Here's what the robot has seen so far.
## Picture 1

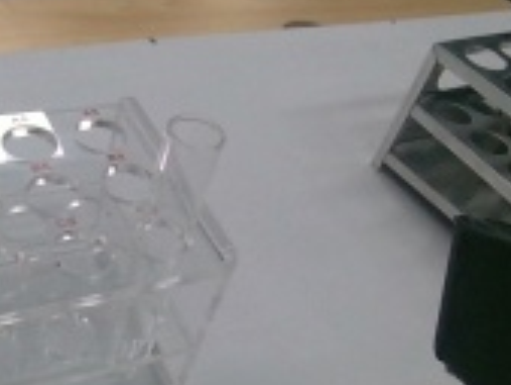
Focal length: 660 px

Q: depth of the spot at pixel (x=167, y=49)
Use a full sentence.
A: The range from the camera to the spot at pixel (x=167, y=49) is 403 millimeters.
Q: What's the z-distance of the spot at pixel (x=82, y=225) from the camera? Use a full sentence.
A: The z-distance from the camera to the spot at pixel (x=82, y=225) is 180 millimeters.
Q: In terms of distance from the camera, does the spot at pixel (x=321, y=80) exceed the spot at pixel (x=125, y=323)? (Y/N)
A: Y
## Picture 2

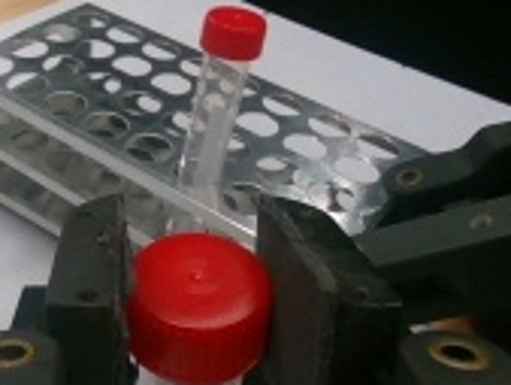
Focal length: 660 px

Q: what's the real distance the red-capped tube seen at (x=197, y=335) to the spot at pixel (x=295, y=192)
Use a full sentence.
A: The distance of the red-capped tube seen at (x=197, y=335) from the spot at pixel (x=295, y=192) is about 171 millimeters.
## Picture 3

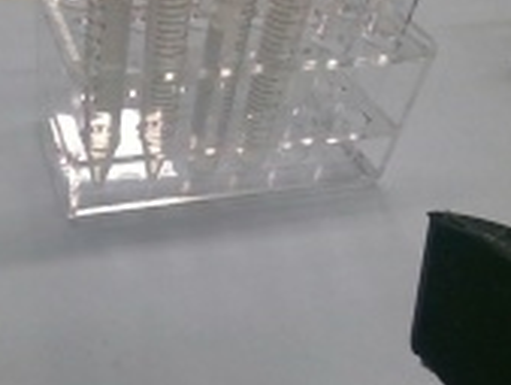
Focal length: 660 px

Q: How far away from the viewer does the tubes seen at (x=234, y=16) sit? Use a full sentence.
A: Seen from the camera, the tubes seen at (x=234, y=16) lie at a depth of 252 millimeters.
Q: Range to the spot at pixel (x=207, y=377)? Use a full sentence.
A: The spot at pixel (x=207, y=377) lies at roughly 229 millimeters from the camera.
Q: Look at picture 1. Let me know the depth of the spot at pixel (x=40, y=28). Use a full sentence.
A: The spot at pixel (x=40, y=28) lies at roughly 423 millimeters from the camera.
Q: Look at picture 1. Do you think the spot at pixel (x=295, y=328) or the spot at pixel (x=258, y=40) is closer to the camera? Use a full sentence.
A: Checking the spot at pixel (x=295, y=328) against the spot at pixel (x=258, y=40), the one with less depth is the spot at pixel (x=295, y=328).
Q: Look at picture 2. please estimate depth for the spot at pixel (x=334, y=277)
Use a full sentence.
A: The distance between the lens and the spot at pixel (x=334, y=277) is 86 millimeters.
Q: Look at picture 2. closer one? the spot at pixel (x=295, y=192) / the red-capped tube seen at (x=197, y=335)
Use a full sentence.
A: Checking the spot at pixel (x=295, y=192) against the red-capped tube seen at (x=197, y=335), the one with less depth is the red-capped tube seen at (x=197, y=335).
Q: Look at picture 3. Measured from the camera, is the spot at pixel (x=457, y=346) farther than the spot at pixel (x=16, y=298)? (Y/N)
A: N
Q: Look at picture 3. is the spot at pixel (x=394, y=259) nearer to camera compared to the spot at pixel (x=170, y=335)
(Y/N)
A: N
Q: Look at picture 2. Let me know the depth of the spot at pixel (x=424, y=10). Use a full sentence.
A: Looking through the camera, the spot at pixel (x=424, y=10) is about 1097 millimeters away.
